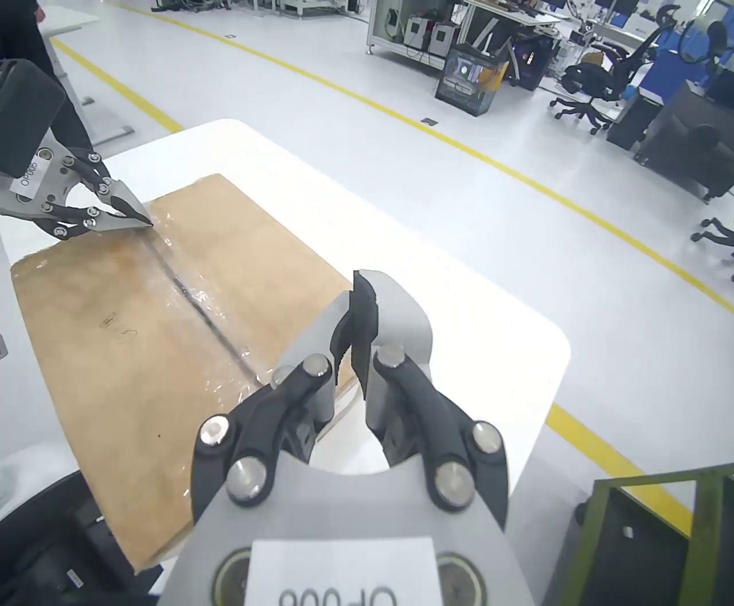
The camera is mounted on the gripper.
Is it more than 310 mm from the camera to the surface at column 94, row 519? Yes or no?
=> Yes
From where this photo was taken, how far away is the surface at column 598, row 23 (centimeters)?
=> 304.0 cm, roughly.
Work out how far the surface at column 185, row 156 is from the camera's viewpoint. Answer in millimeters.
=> Looks like 641 mm.
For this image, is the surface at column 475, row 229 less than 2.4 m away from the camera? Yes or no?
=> Yes
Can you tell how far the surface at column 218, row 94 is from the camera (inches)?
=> The camera is 82.5 in from the surface at column 218, row 94.
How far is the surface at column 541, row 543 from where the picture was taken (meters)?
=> 0.763 m or so.
